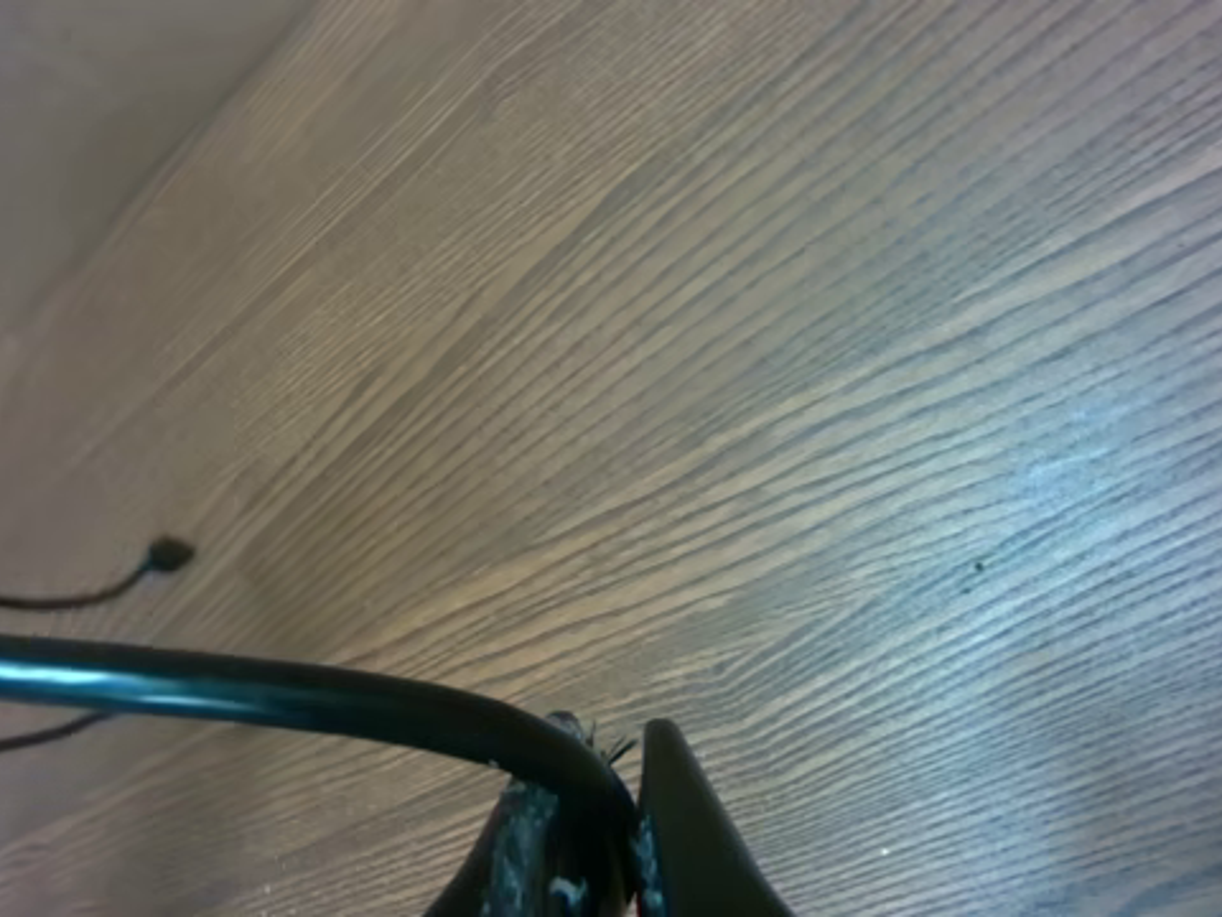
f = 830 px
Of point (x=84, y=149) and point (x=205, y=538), point (x=84, y=149) is higher.
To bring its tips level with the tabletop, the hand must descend 18 centimetres.
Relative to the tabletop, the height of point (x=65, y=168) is 4 centimetres.
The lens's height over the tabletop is 26 centimetres.
